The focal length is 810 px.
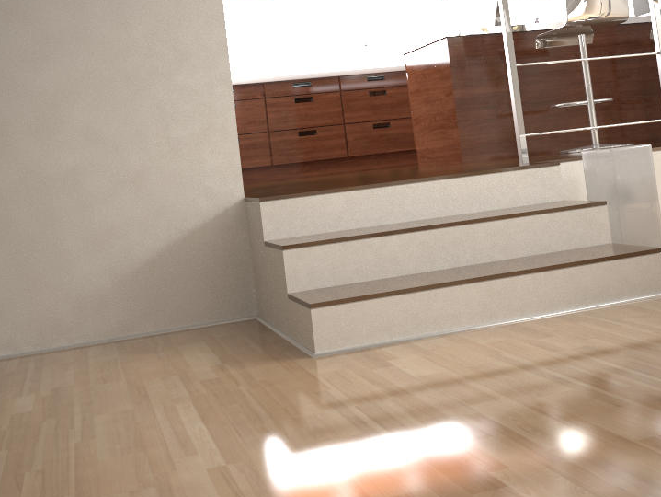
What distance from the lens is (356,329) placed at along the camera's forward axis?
7.92 ft

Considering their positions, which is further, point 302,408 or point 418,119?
point 418,119

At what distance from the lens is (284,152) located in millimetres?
6126

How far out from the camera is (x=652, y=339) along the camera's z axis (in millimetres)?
2201

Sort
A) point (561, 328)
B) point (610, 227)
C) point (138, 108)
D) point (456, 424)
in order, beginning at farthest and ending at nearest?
1. point (610, 227)
2. point (138, 108)
3. point (561, 328)
4. point (456, 424)

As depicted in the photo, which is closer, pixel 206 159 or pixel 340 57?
pixel 206 159

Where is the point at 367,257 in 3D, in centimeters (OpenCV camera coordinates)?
(12, 2, 268)

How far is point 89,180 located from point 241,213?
57 centimetres

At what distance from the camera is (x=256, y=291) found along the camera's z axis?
3.05 metres

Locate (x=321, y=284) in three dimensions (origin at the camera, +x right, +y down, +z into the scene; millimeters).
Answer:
(-31, 113, 2636)

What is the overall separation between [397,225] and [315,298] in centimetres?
54

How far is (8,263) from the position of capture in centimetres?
280

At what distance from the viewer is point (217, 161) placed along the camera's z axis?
300 cm

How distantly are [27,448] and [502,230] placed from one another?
168 cm

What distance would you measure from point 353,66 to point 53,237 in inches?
169

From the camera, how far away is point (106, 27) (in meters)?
2.84

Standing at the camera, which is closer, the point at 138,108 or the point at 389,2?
the point at 138,108

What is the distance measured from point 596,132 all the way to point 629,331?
2.45m

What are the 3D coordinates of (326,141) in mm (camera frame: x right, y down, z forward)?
(-26, -830, 6226)

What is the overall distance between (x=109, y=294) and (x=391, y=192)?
1.08 meters

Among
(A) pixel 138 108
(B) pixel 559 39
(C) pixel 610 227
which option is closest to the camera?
(A) pixel 138 108

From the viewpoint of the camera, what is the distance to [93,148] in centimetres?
286

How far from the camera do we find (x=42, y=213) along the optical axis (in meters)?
2.82
